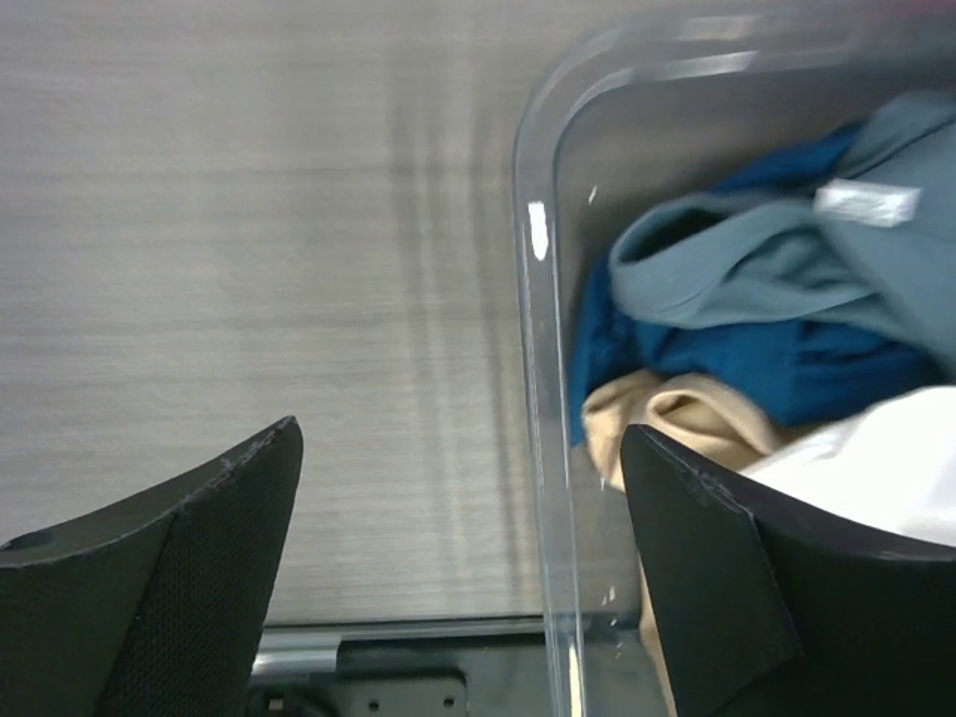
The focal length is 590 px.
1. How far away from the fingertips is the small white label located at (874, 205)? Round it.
16 cm
